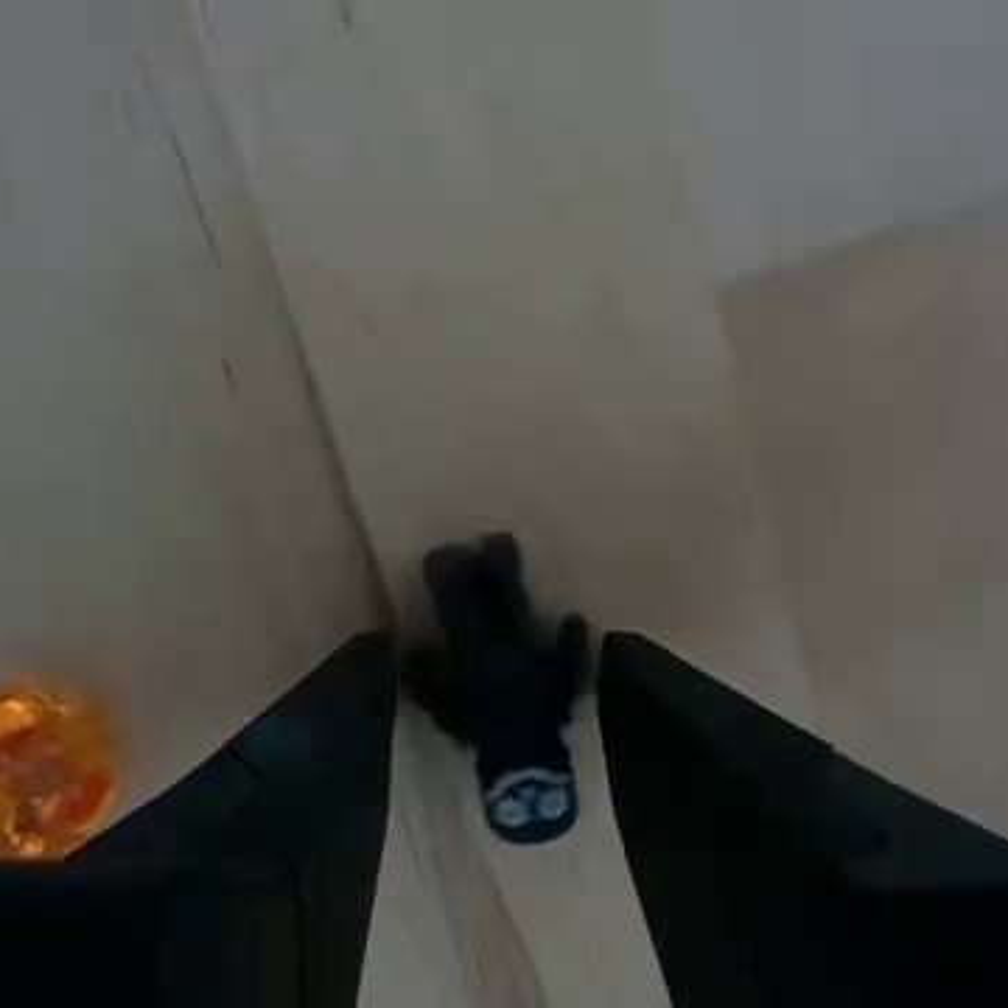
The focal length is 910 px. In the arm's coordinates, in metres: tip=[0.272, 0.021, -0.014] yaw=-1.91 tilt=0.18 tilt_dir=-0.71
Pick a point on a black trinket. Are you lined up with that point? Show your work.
Black trinket: at (502, 687)
Going straight down, the gripper lands at: (497, 660)
Offset right in the picture ≈ -0.001 m
Offset up in the picture ≈ 0.001 m
Picture right, in the arm's axes = (cos(yaw), sin(yaw)) = (cos(-1.91), sin(-1.91)) = (-0.333, -0.943)
Picture up, in the arm's axes = (-sin(yaw), cos(yaw)) = (0.943, -0.333)
Move = offset right × picture right + offset up × picture up = -0.001 × (-0.333, -0.943) + 0.001 × (0.943, -0.333) = (0.001, 0.001) m
Target = tip + move = (0.272, 0.021) + (0.001, 0.001) = (0.273, 0.022) m
Distance to move = √(0.001² + 0.001²) = 0.001 m
Lined up (within 0.02 m)? 0.001 < 0.02, so yes
